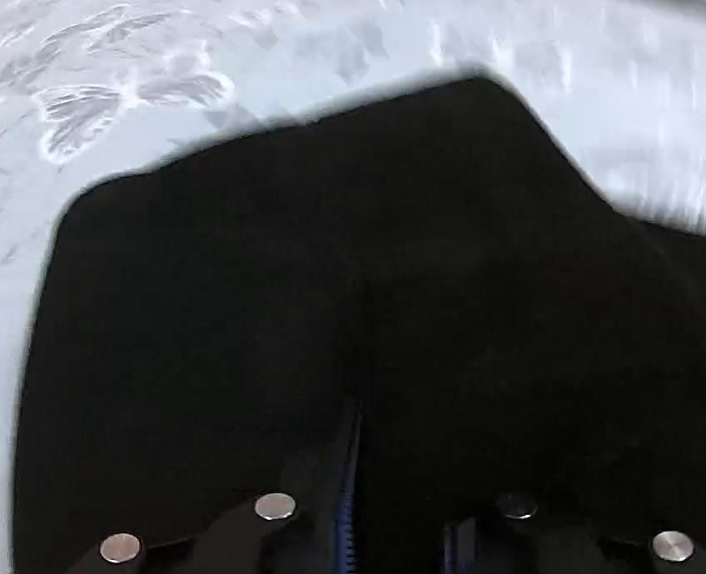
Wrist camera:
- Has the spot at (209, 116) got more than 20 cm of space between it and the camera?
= yes
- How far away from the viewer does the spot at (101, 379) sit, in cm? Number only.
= 14.8
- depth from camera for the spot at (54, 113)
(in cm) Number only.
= 30.9
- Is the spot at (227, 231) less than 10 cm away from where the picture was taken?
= no
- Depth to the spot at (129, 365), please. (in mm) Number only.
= 151
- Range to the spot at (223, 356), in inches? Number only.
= 6.0
